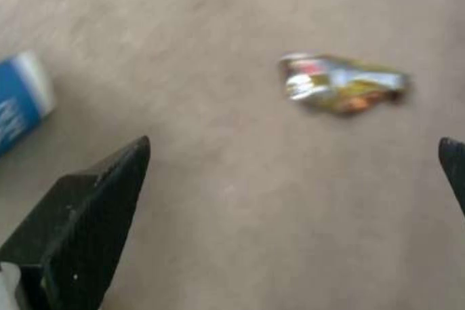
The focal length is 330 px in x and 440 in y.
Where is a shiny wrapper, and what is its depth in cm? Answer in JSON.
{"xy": [344, 83], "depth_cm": 52.4}
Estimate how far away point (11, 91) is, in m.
0.374
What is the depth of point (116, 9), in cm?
50.4
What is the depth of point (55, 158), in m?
0.417
